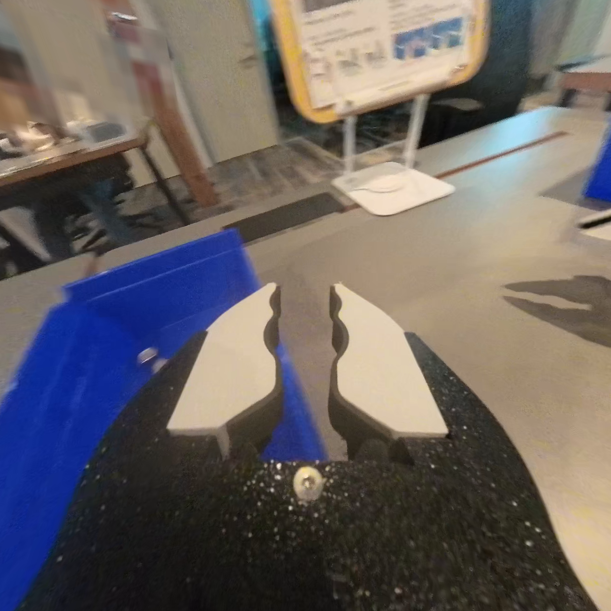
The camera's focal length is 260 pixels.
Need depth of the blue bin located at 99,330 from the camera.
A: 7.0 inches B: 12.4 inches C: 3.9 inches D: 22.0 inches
B
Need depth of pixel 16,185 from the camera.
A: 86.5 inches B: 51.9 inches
B
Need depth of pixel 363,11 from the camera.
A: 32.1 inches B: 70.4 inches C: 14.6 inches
C
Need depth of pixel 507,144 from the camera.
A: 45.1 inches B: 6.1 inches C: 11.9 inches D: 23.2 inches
D
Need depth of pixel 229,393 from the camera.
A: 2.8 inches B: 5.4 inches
A
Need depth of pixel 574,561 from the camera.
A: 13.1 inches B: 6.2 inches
B
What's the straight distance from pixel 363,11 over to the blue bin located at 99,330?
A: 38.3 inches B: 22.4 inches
B
